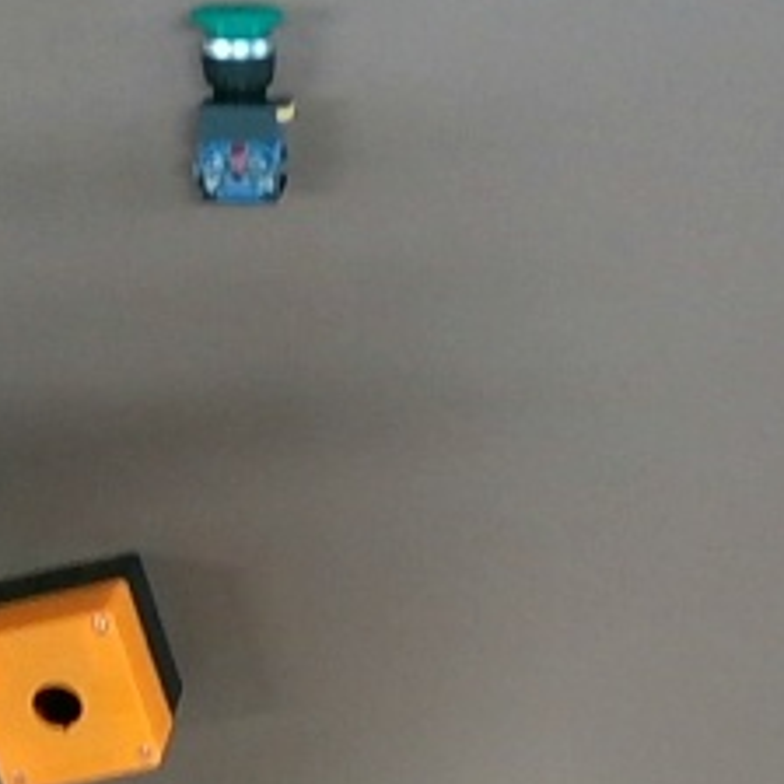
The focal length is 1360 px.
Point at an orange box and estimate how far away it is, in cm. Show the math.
Pixel: (68, 670)
Edge pixels: (45, 571), (90, 780)
Span in the image = √((90 - 45)² + (780 - 571)²) = 214 px
Physical span ≈ 9.7 cm
Depth = focal length · physical span / span in the image = 1360 · 9.7 / 214 = 61.6 cm
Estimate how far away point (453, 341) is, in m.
0.610
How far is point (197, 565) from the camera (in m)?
0.640
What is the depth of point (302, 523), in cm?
63.5
